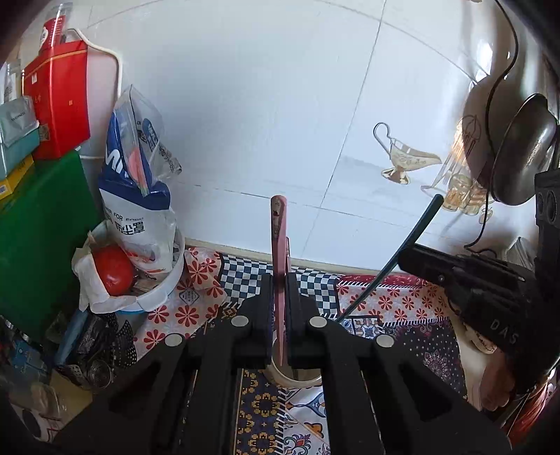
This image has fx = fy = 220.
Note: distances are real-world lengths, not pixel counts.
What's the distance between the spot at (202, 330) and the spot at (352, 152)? 35.9 cm
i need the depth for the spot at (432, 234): 35.5 cm
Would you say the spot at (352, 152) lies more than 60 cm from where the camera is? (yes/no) No
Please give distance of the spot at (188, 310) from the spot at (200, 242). 13.4 cm
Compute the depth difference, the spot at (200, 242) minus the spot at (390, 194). 9.1 cm
